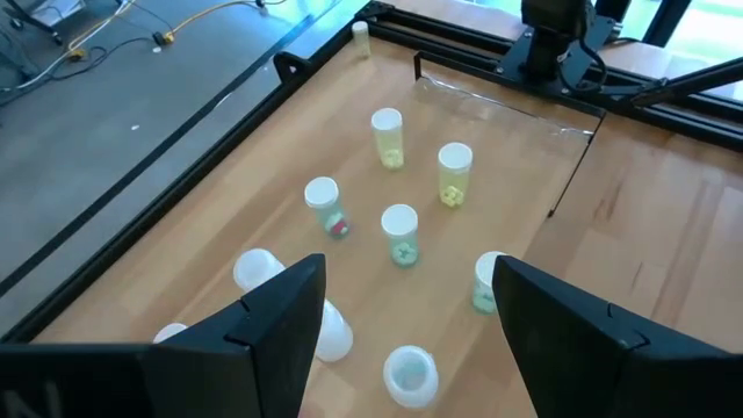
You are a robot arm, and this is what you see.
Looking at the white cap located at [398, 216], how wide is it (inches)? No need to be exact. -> Close to 1 inch.
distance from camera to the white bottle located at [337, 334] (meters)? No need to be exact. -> Its depth is about 0.26 meters.
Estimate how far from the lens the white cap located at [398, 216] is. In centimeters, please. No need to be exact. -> Around 27 centimeters.
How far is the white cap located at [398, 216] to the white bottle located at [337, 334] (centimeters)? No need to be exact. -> Best guess: 9 centimeters.
